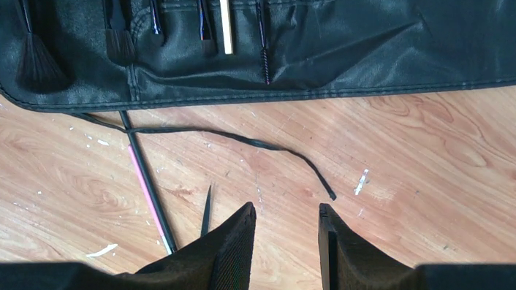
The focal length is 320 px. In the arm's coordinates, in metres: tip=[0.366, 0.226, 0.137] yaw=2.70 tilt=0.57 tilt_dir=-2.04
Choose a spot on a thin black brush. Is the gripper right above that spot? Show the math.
Thin black brush: at (263, 22)
Going straight down, the gripper lands at: (290, 151)
Offset right in the image ≈ -0.019 m
Offset up in the image ≈ 0.099 m
Image right, in the arm's axes = (cos(yaw), sin(yaw)) = (cos(2.70), sin(2.70)) = (-0.904, 0.427)
Image up, in the arm's axes = (-sin(yaw), cos(yaw)) = (-0.427, -0.904)
Move = offset right × image right + offset up × image up = -0.019 × (-0.904, 0.427) + 0.099 × (-0.427, -0.904) = (-0.025, -0.098) m
Goal = tip + move = (0.366, 0.226) + (-0.025, -0.098) = (0.341, 0.128) m
Distance to move = √((-0.025)² + (-0.098)²) = 0.101 m
Lined up (within 0.02 m)? 0.101 ≥ 0.02, so no
